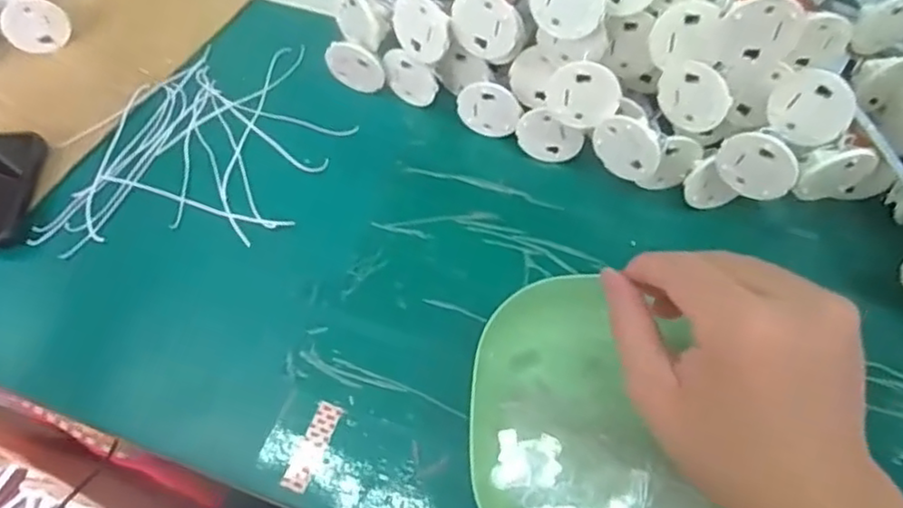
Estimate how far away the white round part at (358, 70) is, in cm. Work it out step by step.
Edge pixels: (326, 50), (384, 84)
Real size ≈ 4.2 cm
Size in the image = √((384 - 326)² + (84 - 50)²) = 67 px
Focal length ≈ 650 px
Depth = focal length · real size / size in the image = 650 · 4.2 / 67 = 40.7 cm
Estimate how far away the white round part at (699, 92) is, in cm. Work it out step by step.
Edge pixels: (656, 98), (732, 98)
Real size ≈ 4.0 cm
Size in the image = 732 - 656 = 76 px
Depth = focal length · real size / size in the image = 650 · 4.0 / 76 = 34.2 cm
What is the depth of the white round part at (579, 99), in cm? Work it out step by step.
Edge pixels: (545, 95), (622, 95)
Real size ≈ 4.1 cm
Size in the image = 622 - 545 = 77 px
Depth = focal length · real size / size in the image = 650 · 4.1 / 77 = 34.6 cm
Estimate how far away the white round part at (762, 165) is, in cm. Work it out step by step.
Edge pixels: (715, 164), (799, 164)
Real size ≈ 4.2 cm
Size in the image = 799 - 715 = 84 px
Depth = focal length · real size / size in the image = 650 · 4.2 / 84 = 32.5 cm
